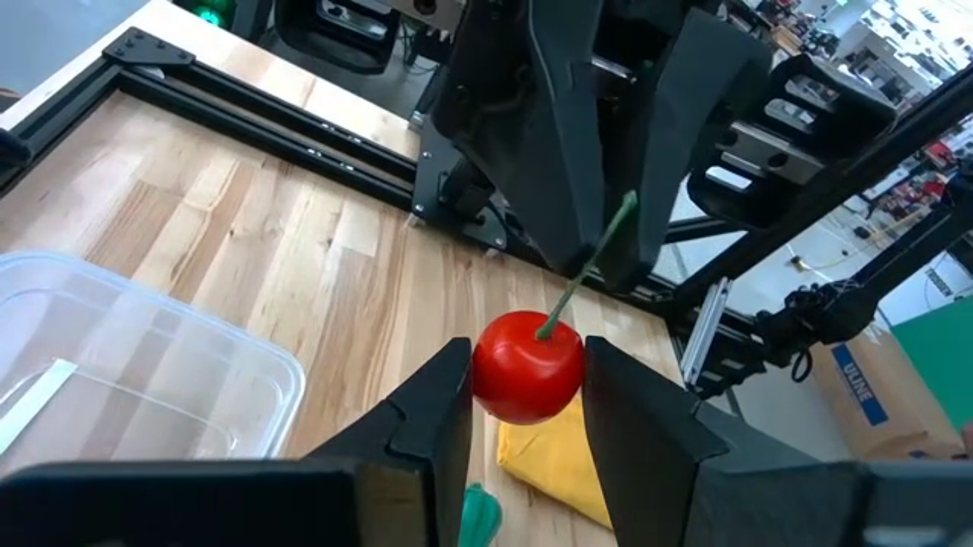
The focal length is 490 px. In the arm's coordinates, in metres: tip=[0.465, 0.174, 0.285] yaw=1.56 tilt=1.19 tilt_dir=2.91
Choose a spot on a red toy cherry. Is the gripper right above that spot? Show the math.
Red toy cherry: pixel (528, 365)
Going straight down, the gripper lands at: (535, 363)
Offset right in the image: about -0.007 m
Offset up in the image: about -0.007 m
Image right, in the arm's axes = (cos(yaw), sin(yaw)) = (cos(1.56), sin(1.56)) = (0.011, 1.000)
Image up, in the arm's axes = (-sin(yaw), cos(yaw)) = (-1.000, 0.011)
Move = offset right * image right + offset up * image up = -0.007 * (0.011, 1.000) + (-0.007) * (-1.000, 0.011) = (0.007, -0.007) m
New position = tip + move = (0.465, 0.174) + (0.007, -0.007) = (0.472, 0.167) m
Length of the move = sqrt(0.007^2 + (-0.007)^2) = 0.010 m
Lined up (within 0.02 m)? 0.010 < 0.02, so yes
